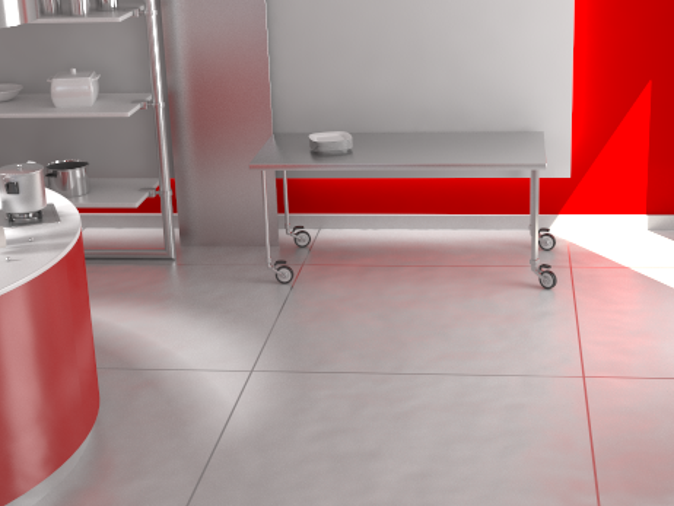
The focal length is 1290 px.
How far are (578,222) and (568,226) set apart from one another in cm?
7

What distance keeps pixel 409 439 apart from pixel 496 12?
114 inches

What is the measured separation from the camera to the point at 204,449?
5.19 m

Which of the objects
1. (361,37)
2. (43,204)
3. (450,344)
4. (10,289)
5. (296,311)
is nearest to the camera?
(10,289)

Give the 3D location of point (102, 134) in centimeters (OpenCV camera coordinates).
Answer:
(-138, -70, 768)

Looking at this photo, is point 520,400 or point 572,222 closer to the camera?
point 520,400

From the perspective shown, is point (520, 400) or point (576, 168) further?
point (576, 168)

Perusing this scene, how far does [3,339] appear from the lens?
4.51 metres

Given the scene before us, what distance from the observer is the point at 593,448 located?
16.6 ft

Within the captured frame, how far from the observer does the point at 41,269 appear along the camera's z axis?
468 centimetres

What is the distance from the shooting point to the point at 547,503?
467cm

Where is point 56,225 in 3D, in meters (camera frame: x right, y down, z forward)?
(-1.12, -0.11, 5.18)

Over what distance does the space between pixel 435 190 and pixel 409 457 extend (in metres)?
3.02

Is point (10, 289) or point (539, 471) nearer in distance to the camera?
point (10, 289)

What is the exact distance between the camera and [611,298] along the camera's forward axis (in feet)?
21.8

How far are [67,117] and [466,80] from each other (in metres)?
2.21

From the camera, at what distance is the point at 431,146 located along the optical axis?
7036 mm

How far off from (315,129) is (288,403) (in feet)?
7.73

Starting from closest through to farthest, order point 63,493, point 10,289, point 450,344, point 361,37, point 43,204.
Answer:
point 10,289 < point 63,493 < point 43,204 < point 450,344 < point 361,37

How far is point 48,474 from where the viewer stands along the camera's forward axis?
4.83 metres

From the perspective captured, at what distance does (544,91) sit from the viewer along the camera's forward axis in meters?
7.25

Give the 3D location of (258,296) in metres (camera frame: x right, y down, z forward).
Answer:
(-0.41, 0.23, 6.87)

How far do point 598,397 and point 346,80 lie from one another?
268 centimetres
